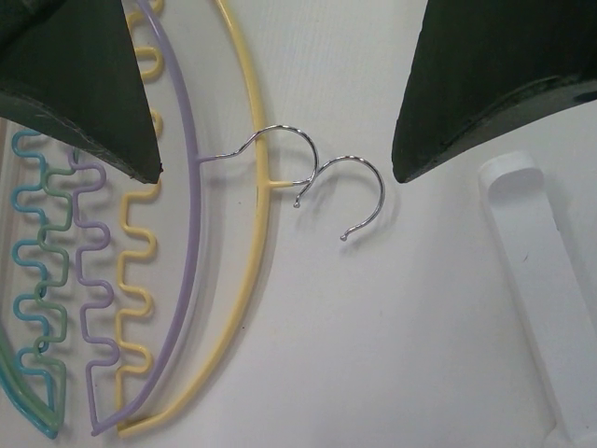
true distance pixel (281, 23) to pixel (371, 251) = 170 millimetres.
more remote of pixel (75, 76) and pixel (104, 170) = Pixel (104, 170).
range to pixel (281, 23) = 280 millimetres.
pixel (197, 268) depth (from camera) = 302 millimetres.
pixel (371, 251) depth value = 271 millimetres.
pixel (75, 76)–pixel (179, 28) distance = 249 millimetres.
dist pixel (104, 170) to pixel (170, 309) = 126 millimetres.
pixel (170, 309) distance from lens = 309 millimetres.
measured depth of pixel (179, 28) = 299 millimetres.
